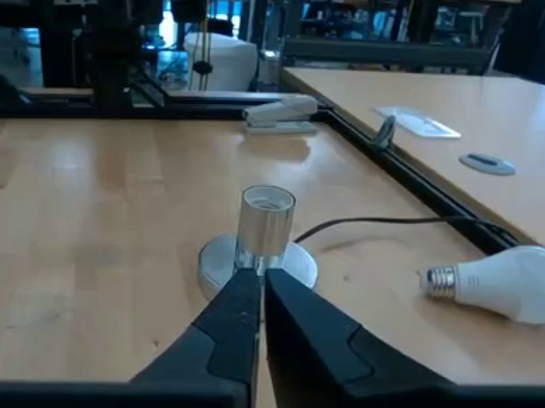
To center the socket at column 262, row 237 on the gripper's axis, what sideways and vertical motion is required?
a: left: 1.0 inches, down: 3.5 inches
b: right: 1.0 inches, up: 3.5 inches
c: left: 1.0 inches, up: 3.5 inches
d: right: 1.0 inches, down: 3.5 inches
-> d
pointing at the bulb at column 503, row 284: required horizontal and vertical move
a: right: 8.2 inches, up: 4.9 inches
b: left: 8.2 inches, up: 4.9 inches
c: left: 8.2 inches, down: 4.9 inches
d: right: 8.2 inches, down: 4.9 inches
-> d
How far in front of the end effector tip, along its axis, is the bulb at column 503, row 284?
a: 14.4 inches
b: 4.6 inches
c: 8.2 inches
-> c
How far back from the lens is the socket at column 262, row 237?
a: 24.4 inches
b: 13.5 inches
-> b
